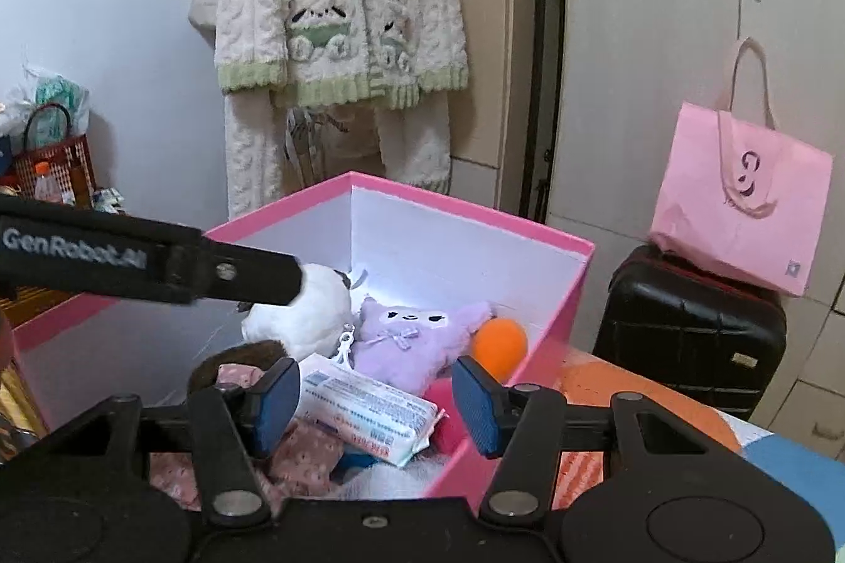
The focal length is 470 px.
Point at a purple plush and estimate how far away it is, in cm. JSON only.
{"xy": [400, 348], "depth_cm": 28.6}
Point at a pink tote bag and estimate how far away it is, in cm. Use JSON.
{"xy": [742, 198], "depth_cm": 59.1}
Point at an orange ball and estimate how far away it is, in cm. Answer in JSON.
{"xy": [498, 342], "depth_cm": 31.1}
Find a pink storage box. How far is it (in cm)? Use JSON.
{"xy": [425, 248], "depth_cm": 35.8}
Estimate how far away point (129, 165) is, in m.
1.226
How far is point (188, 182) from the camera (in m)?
1.389
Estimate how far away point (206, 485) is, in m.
0.060
